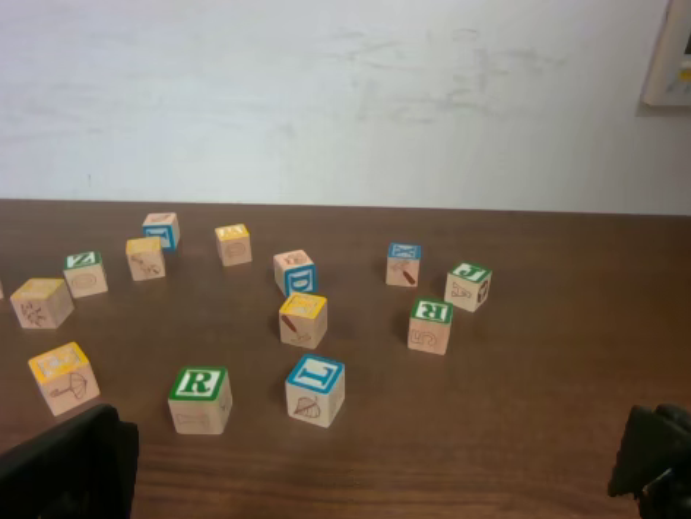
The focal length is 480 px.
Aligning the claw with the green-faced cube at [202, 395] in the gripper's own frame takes 9.6cm to the left and 12.7cm down.
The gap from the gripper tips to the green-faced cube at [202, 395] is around 22.6cm.
